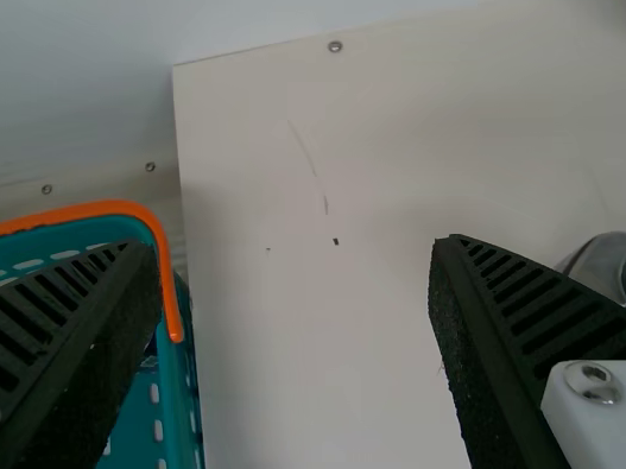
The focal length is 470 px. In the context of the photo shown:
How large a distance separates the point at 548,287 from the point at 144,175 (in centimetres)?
57.4

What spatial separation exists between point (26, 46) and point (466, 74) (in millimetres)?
411

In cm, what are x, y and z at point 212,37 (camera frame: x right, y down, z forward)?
(-9.9, -19.3, 44.5)

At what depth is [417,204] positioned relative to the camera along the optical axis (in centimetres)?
39.8

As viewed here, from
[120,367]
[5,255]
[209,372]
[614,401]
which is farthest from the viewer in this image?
[5,255]

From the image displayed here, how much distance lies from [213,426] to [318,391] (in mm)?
83

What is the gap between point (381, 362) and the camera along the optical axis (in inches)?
14.17

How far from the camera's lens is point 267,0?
417 millimetres

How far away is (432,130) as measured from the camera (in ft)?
1.378

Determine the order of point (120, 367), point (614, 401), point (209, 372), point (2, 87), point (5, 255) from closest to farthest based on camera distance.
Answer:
point (614, 401) → point (120, 367) → point (209, 372) → point (5, 255) → point (2, 87)

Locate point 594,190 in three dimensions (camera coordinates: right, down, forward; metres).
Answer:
(0.242, -0.038, 0.387)

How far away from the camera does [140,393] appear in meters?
0.505

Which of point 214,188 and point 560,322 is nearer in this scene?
point 560,322

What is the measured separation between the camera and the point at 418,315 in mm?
369

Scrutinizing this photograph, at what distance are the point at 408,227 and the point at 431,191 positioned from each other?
40mm

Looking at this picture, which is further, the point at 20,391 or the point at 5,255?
the point at 5,255

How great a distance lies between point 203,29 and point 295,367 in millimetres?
320

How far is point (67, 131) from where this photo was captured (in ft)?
1.744

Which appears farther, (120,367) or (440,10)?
(440,10)

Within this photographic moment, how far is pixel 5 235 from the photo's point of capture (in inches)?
14.95

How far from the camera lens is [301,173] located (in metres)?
0.418

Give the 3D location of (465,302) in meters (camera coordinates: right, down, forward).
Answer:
(0.031, 0.014, 0.094)

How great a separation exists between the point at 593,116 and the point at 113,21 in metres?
0.445
